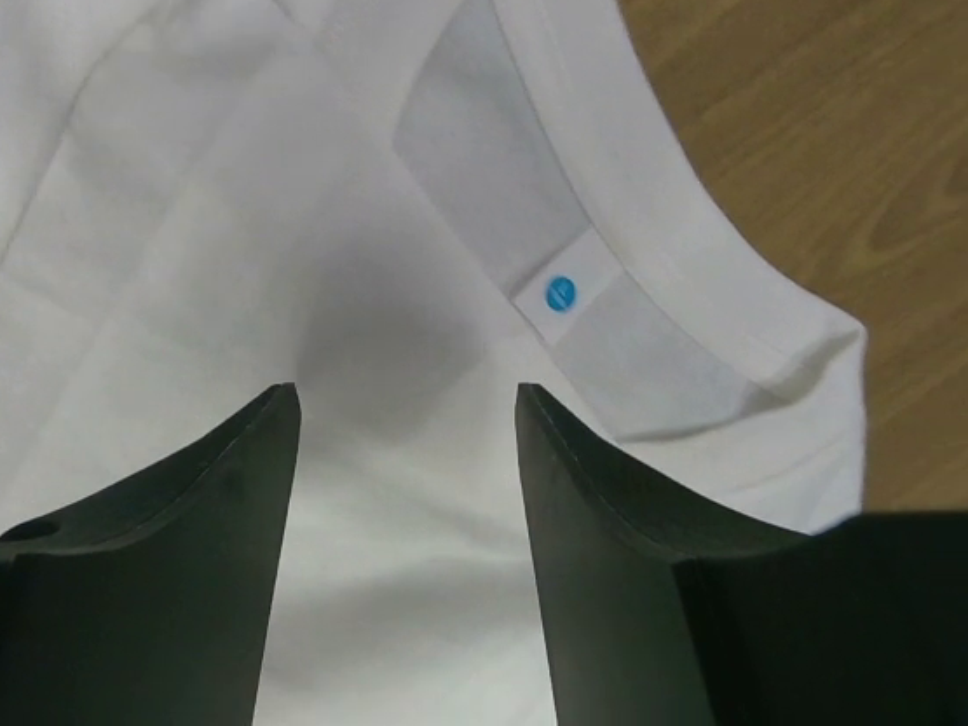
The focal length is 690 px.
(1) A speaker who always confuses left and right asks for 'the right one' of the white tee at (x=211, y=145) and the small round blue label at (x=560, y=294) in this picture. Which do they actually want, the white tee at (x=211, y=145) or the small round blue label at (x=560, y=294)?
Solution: the white tee
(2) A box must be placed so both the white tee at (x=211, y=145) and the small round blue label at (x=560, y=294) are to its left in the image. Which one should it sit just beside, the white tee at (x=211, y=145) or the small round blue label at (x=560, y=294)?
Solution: the small round blue label
